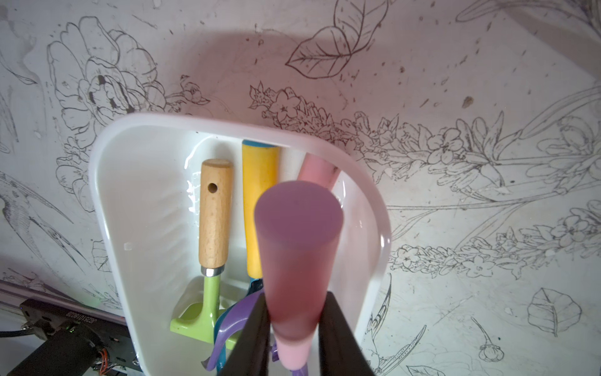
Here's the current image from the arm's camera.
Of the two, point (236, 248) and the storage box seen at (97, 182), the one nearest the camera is the storage box seen at (97, 182).
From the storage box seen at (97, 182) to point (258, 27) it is 0.13 meters.
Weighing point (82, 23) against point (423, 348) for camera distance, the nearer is point (82, 23).
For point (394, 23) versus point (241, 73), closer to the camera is point (394, 23).
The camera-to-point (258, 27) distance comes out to 0.13 meters.
